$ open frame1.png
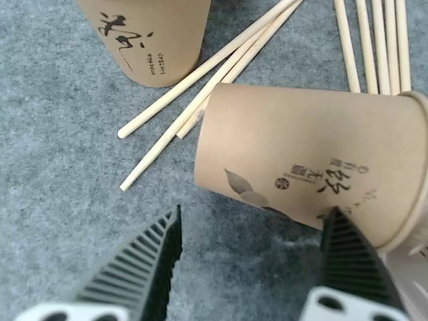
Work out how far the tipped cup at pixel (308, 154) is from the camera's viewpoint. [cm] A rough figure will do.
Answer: 11
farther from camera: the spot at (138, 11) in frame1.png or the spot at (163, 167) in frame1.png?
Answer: spot at (163, 167) in frame1.png
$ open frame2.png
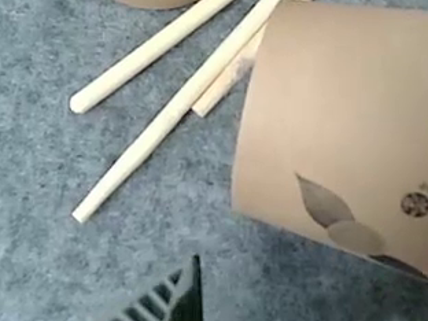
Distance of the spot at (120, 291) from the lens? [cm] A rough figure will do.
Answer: 16
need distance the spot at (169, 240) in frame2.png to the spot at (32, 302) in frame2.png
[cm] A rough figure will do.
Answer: 4
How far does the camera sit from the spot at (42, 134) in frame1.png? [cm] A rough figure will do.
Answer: 17
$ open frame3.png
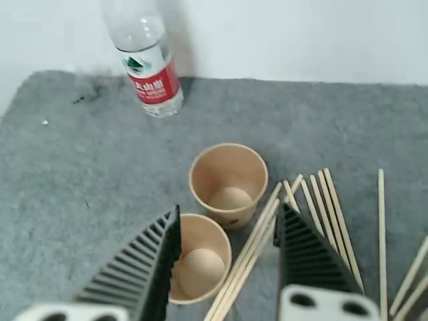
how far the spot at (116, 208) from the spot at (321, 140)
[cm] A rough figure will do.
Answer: 27
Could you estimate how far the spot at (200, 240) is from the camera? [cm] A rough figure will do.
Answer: 32
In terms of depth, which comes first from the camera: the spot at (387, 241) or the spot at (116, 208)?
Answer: spot at (387, 241)
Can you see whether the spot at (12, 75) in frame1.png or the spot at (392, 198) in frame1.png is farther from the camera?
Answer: spot at (12, 75) in frame1.png
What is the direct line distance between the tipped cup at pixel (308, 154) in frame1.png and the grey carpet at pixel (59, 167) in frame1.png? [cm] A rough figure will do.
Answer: 13
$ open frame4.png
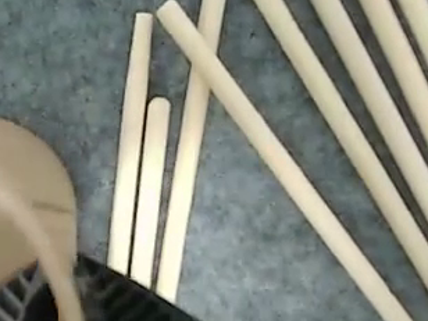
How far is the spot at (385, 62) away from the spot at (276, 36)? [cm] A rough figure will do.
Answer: 3
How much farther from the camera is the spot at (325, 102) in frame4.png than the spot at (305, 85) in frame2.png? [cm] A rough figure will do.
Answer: 4
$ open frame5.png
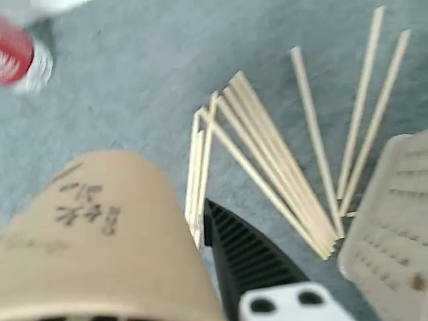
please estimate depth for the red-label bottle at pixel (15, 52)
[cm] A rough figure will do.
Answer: 32
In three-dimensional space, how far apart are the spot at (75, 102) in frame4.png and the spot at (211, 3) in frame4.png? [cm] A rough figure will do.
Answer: 4
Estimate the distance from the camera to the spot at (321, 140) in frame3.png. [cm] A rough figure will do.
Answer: 38
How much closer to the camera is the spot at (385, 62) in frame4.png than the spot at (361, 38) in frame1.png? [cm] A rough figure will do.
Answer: 3
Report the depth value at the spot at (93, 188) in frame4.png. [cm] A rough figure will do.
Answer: 16
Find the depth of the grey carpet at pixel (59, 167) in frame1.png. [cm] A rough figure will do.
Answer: 16
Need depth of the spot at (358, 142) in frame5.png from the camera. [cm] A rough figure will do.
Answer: 29
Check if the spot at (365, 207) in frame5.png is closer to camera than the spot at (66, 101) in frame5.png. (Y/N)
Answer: Y
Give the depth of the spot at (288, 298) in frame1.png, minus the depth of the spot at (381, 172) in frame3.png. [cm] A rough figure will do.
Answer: -19
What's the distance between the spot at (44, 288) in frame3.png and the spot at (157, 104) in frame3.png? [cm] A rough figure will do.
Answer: 27
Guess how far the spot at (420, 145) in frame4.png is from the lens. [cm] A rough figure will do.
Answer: 16
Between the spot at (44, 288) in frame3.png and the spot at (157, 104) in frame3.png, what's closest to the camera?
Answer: spot at (44, 288) in frame3.png
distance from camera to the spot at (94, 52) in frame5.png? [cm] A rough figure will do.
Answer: 35
